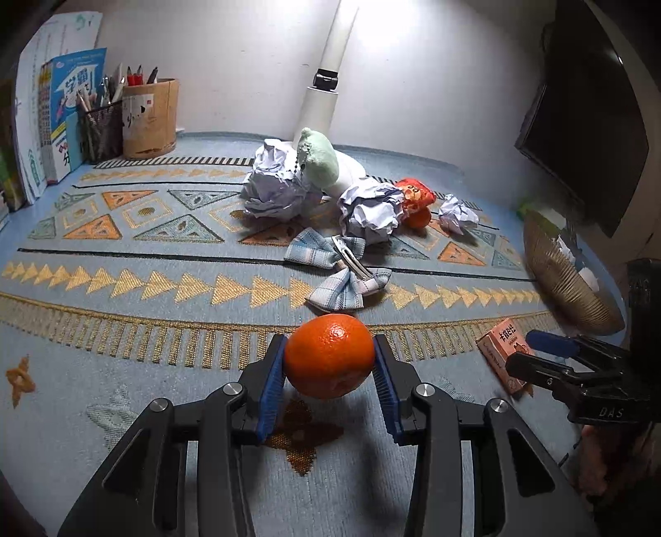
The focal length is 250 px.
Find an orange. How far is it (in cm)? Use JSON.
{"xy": [329, 355], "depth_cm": 9.3}
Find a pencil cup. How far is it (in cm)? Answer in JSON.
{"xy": [149, 118], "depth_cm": 23.8}
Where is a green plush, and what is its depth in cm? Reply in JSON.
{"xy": [320, 159], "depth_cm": 17.9}
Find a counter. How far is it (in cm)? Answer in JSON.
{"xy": [124, 298], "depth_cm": 13.4}
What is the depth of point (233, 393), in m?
0.074
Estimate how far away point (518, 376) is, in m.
0.129
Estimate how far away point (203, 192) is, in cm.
24.2
